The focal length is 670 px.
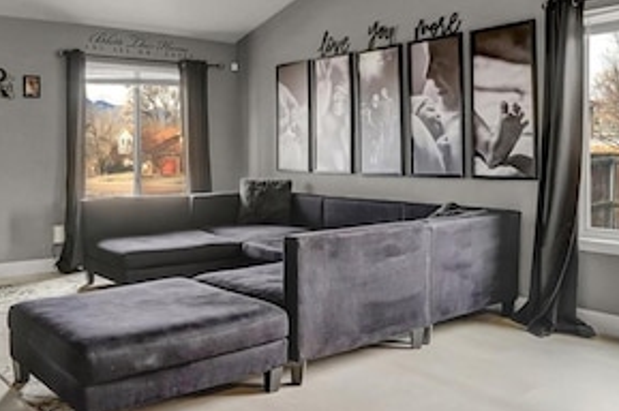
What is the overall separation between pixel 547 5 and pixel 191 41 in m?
4.02

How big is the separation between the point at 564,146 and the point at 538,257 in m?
0.72

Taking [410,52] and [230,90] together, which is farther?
[230,90]

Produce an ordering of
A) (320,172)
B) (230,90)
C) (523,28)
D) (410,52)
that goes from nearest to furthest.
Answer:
(523,28), (410,52), (320,172), (230,90)

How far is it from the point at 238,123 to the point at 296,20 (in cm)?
148

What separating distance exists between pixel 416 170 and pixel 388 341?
1671 mm

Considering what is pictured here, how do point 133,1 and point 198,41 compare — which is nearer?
point 133,1

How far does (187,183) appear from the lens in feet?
23.1

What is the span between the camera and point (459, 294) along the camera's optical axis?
13.5 ft

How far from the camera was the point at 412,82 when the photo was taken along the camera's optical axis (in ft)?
17.0

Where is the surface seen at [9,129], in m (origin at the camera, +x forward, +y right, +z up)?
(6.03, -2.70, 0.70)

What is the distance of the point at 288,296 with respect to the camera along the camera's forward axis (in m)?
3.28

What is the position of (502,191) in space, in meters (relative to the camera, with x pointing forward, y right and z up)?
(4.61, 1.33, 0.11)

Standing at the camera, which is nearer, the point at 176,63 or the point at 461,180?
the point at 461,180

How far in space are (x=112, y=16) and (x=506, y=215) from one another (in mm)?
4088

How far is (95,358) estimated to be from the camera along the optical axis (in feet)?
8.58

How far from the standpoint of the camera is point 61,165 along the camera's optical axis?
6313 millimetres

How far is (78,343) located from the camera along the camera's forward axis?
265cm

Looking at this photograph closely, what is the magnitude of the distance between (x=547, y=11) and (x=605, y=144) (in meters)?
0.91

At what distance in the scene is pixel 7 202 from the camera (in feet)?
19.9

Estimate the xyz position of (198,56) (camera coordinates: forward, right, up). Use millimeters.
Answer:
(7061, -1187, 1601)

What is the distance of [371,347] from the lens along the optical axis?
3.87m

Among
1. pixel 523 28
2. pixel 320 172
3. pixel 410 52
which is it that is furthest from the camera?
pixel 320 172
